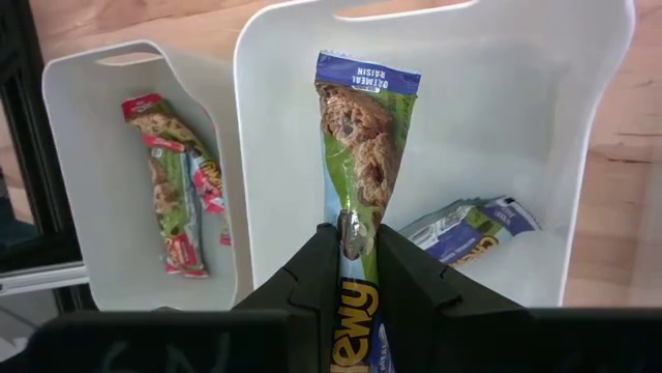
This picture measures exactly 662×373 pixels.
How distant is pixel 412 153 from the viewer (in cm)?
20.1

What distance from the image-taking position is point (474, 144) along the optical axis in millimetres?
184

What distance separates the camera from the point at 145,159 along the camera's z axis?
277 millimetres

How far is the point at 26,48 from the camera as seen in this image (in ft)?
1.18

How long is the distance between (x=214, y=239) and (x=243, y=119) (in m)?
0.17

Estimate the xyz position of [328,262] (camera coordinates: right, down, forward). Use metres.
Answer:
(0.000, 0.018, 0.078)

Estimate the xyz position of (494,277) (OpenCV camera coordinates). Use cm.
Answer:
(9.6, 5.3, 19.3)

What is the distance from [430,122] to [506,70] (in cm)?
4.5

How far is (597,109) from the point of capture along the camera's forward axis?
0.16 metres

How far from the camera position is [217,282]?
0.29 meters

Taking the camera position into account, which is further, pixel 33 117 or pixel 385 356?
pixel 33 117

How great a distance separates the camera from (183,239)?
28.3 cm

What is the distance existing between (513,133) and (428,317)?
0.14 metres

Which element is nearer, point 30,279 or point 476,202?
point 476,202

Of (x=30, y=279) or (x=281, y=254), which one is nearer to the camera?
(x=281, y=254)

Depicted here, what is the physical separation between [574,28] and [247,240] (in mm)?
203

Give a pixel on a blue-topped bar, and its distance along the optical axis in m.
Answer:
(364,136), 0.098 m

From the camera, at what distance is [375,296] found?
87 millimetres
